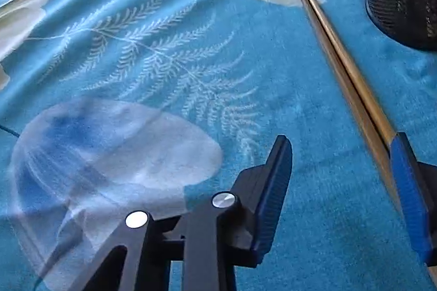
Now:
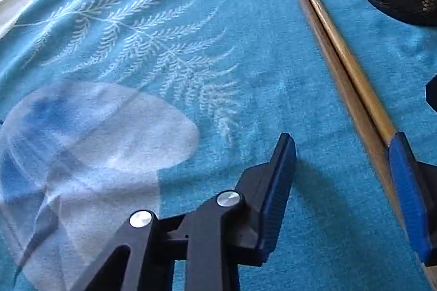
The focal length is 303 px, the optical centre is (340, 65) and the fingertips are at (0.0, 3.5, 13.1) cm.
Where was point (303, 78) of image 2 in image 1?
[318, 101]
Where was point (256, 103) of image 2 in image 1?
[275, 125]
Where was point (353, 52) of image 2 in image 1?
[364, 76]
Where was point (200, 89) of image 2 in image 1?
[222, 110]
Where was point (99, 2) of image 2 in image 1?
[115, 20]
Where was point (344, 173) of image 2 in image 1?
[358, 188]
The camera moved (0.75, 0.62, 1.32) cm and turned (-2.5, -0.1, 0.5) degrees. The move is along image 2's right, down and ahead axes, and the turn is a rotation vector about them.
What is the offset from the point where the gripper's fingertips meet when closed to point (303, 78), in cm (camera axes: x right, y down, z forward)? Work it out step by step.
Match in image 1: (318, 101)
Lens distortion: small
With the camera's turn undone = (318, 101) rotated by (2.5, 0.1, -0.5) degrees = (319, 88)
Parallax in x = 319 - 303 = 16 px
Pixels from centre = 319 - 340 = -21 px
Depth = (focal length * move right - pixels from centre * move ahead) / parallax = (303 * 0.75 - (-21) * 1.32) / 16 = (227.25 - (-27.72)) / 16 = 254.97 / 16 = 15.9 cm
Right of the camera = (x - centre x) * depth / focal length = (303 - 340) * 15.9 / 303 = -1.9 cm
Down from the camera = (y - centre y) * depth / focal length = (78 - 65) * 15.9 / 303 = 0.7 cm
From the fingertips = (right, down, depth) - fingertips = (-1.9, 0.7, 15.9) - (0.0, 3.5, 13.1) = (-1.9, -2.8, 2.8) cm
Between the fingers? no
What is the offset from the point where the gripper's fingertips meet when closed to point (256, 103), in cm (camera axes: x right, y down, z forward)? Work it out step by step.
Match in image 1: (275, 125)
Lens distortion: too large to triangulate
Depth ~ 14.2 cm
Right of the camera ~ -4.1 cm
Down from the camera ~ 1.9 cm
From the fingertips = (right, down, depth) - fingertips = (-4.1, 1.9, 14.2) - (0.0, 3.5, 13.1) = (-4.1, -1.6, 1.1) cm
Between the fingers? no
